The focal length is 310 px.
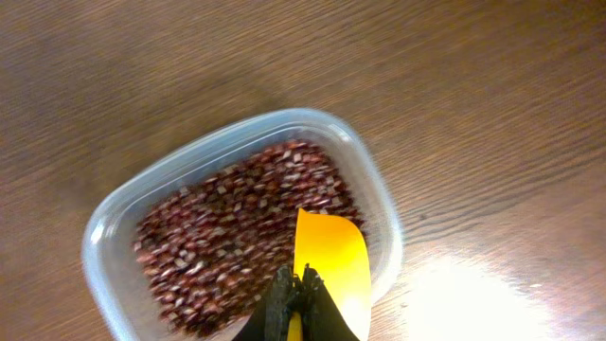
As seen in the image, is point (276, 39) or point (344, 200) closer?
point (344, 200)

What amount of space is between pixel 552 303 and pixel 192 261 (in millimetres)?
274

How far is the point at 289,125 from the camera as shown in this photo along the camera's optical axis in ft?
0.556

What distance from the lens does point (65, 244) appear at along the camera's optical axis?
22.9 centimetres

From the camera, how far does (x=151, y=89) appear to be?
23.5 cm

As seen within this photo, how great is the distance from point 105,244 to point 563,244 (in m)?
0.323

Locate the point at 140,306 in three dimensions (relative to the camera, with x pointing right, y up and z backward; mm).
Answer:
(-90, -77, -172)

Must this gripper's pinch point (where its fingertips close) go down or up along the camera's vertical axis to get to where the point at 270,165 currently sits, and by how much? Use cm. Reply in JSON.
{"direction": "up", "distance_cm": 3.8}

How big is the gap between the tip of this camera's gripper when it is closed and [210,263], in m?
0.110

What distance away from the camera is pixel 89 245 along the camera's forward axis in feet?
0.516

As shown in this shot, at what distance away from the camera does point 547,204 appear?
0.795 feet

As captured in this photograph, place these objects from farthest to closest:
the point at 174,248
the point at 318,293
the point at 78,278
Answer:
1. the point at 78,278
2. the point at 174,248
3. the point at 318,293

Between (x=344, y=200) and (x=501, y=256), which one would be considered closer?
(x=344, y=200)

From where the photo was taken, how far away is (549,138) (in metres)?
0.244

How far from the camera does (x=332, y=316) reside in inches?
2.48

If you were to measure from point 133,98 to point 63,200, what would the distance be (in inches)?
3.65

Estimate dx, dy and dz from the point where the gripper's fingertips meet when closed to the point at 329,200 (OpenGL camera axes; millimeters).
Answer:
(18, 16, -101)

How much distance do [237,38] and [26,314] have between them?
26.0 centimetres

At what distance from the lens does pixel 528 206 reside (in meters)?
0.242

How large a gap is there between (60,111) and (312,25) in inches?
8.09

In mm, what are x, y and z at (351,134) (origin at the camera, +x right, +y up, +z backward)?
(27, 19, -164)

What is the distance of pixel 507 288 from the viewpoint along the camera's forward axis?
23.9 centimetres

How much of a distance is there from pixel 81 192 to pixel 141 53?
11.6cm

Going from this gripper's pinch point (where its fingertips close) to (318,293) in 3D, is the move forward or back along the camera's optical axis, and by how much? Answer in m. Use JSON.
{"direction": "back", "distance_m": 0.021}

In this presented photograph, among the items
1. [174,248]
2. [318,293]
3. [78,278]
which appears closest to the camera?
[318,293]

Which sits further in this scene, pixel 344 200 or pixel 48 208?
pixel 48 208

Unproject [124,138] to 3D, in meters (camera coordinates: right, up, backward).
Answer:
(-0.134, 0.024, -0.233)
